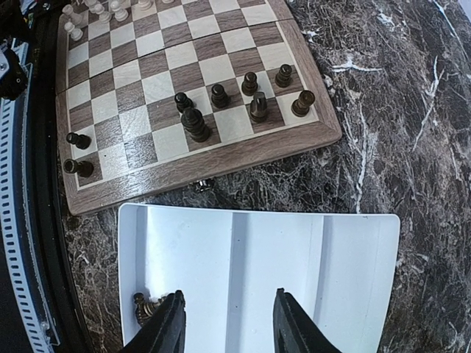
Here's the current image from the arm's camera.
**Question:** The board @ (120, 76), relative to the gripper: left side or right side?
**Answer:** left

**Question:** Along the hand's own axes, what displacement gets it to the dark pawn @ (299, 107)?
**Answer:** right 0.062 m; up 0.052 m; forward 0.158 m

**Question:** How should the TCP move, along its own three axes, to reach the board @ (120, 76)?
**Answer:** left 0.116 m; up 0.081 m; forward 0.197 m

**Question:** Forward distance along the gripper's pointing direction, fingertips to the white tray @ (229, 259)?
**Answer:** 0.119 m

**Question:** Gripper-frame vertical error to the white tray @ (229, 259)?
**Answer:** down 0.088 m

